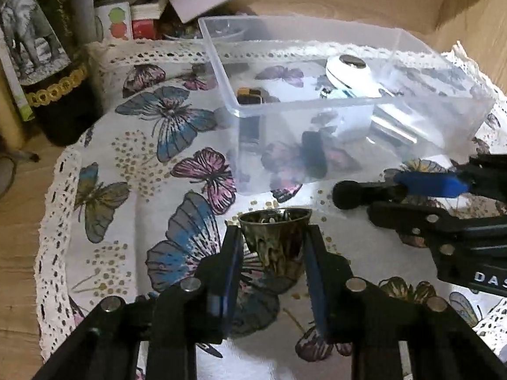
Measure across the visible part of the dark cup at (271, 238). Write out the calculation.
Actual size ≈ 3.2 cm
Edge pixels: (267, 271), (276, 208)
Size in the image = √((276 - 267)² + (271 - 208)²) = 64 px
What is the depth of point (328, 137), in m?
0.16
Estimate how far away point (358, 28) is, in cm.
27.2
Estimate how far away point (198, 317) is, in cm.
6.8
